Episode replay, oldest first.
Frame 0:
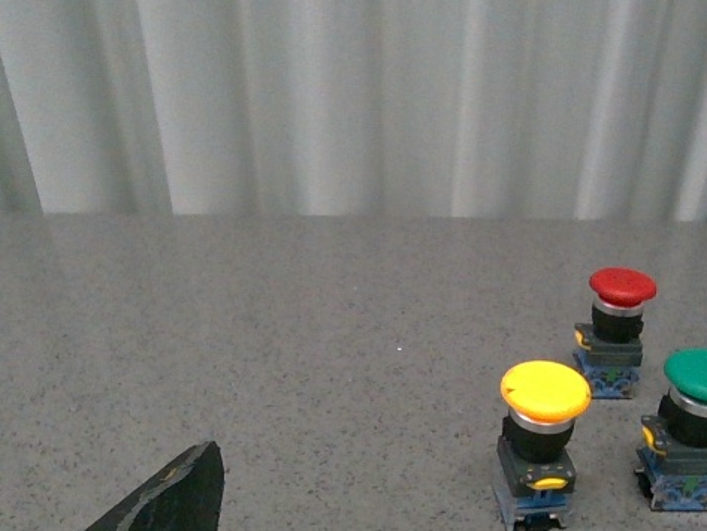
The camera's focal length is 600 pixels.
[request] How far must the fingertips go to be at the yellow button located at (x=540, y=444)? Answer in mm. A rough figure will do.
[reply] 171
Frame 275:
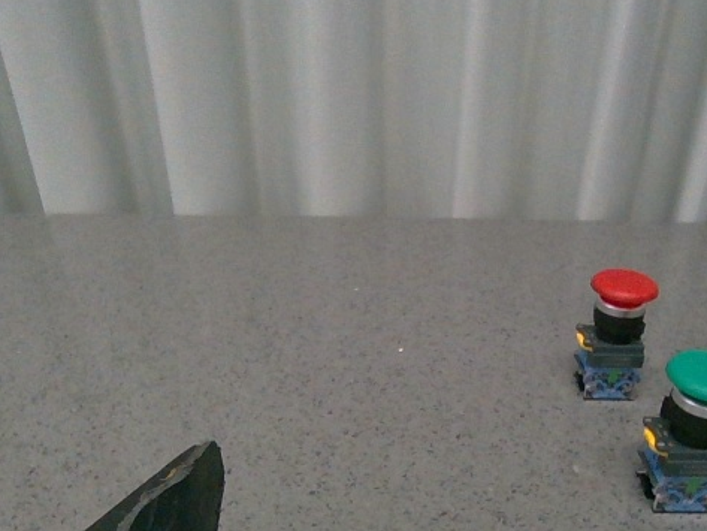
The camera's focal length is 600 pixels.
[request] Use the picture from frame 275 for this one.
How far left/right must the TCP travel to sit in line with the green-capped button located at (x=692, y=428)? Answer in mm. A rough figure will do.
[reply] 123 right
